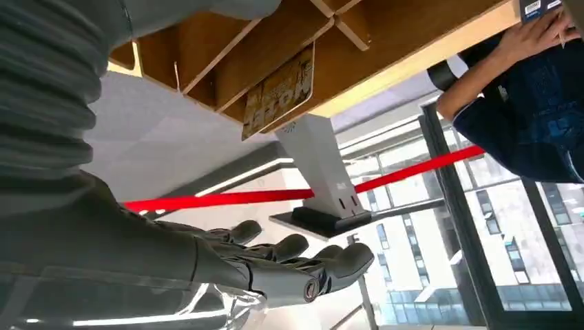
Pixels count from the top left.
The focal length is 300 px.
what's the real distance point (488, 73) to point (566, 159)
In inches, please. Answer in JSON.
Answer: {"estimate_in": 10.1}
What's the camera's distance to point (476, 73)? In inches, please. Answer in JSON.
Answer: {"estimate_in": 28.6}
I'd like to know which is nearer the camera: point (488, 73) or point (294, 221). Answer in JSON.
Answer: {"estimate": "point (488, 73)"}
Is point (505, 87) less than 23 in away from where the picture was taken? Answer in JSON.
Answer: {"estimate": false}
